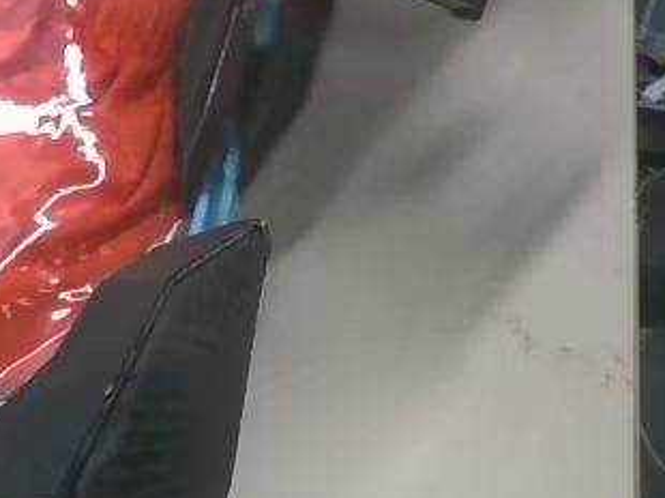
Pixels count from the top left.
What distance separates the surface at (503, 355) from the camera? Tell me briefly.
It's 0.239 m away.

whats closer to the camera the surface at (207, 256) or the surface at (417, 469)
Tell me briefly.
Going with the surface at (207, 256).

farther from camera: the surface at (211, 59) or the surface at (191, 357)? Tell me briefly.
It's the surface at (211, 59).

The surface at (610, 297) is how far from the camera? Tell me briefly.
The depth is 0.246 m.

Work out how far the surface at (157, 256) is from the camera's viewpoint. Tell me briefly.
The depth is 0.093 m.

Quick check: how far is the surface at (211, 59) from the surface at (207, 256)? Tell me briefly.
Straight line: 0.143 m.

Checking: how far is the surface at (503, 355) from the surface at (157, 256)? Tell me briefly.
roughly 0.164 m

